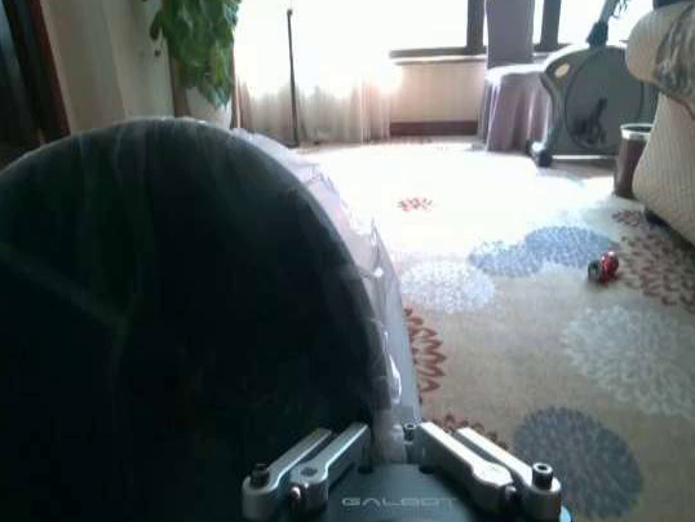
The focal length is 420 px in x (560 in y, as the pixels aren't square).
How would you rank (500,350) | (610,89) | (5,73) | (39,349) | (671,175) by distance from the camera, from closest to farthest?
(39,349) → (500,350) → (671,175) → (610,89) → (5,73)

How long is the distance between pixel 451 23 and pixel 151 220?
3.881 m

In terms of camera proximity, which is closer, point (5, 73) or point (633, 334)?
point (633, 334)

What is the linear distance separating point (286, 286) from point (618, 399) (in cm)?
106.3

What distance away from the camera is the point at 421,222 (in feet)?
6.589

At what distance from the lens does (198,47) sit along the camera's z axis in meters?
2.960

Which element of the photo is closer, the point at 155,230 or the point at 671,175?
the point at 155,230

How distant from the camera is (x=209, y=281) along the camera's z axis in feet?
0.709

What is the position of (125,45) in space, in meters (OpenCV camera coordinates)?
(-1.559, -1.134, 3.043)

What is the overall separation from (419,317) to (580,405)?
508 mm

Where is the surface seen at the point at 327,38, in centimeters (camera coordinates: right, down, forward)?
(-16.7, -139.4, 356.7)

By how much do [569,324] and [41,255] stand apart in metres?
1.340

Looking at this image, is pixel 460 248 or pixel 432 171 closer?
pixel 460 248

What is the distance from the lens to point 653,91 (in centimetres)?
255.9

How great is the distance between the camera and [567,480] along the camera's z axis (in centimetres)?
80.4

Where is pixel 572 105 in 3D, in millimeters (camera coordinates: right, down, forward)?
(1467, -759, 2694)

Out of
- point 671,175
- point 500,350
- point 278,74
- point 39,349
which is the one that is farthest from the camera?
point 278,74

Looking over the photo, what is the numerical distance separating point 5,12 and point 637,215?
149.83 inches

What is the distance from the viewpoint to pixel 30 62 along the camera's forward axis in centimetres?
295.4

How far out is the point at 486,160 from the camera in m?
2.884

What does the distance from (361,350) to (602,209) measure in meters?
2.211

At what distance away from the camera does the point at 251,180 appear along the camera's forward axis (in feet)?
0.660

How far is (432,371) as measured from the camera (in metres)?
1.116
